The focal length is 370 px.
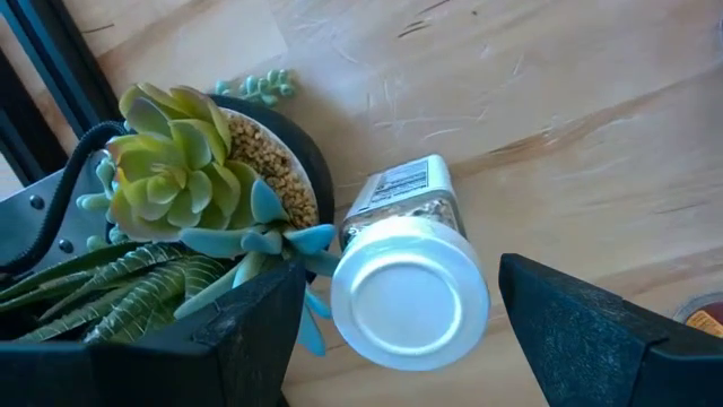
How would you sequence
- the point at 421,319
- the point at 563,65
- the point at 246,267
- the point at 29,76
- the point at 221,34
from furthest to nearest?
the point at 29,76 → the point at 221,34 → the point at 563,65 → the point at 246,267 → the point at 421,319

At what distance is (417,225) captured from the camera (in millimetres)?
102

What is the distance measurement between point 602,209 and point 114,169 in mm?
225

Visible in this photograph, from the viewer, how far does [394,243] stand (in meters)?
0.098

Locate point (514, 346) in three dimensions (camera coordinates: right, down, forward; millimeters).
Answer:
(92, 85, 221)

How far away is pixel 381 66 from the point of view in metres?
0.183

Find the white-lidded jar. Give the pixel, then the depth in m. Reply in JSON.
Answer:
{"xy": [409, 287], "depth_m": 0.099}

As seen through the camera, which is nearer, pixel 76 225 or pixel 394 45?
pixel 394 45

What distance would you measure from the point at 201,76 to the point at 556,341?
0.205m

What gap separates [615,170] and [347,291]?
15.6cm

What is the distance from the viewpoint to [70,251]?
0.210 m

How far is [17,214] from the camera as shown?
215 mm

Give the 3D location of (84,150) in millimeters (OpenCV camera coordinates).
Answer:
(-148, -29, 191)

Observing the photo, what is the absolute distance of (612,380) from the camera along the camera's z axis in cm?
6.3

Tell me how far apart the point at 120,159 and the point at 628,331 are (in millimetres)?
158

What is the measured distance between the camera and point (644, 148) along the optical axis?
0.175 meters

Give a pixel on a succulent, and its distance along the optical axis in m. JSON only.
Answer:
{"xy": [185, 153], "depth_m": 0.129}

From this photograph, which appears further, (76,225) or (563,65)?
(76,225)

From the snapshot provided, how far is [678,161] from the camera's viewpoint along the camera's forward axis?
174 mm
